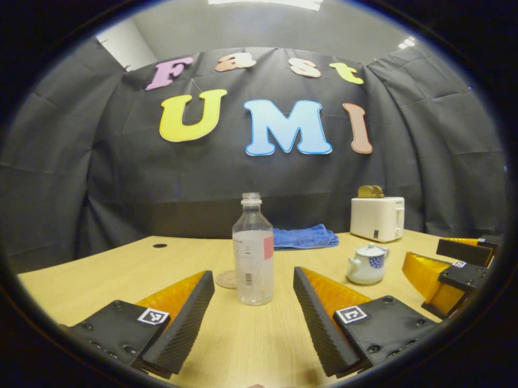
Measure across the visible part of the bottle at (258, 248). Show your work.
Actual size ~ 5.2 cm
Endpoints: (233, 250), (273, 248)
Apparent size = sqrt((273 - 233)**2 + (250 - 248)**2) = 40 px
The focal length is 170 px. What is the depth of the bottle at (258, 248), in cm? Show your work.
Distance = focal length * actual size / apparent size = 170 * 5.2 / 40 = 22.1 cm
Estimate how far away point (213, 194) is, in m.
0.633
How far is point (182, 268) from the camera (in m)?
0.369
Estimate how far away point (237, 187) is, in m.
0.631
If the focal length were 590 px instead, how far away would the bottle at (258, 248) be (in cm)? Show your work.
Distance = focal length * actual size / apparent size = 590 * 5.2 / 40 = 76.7 cm
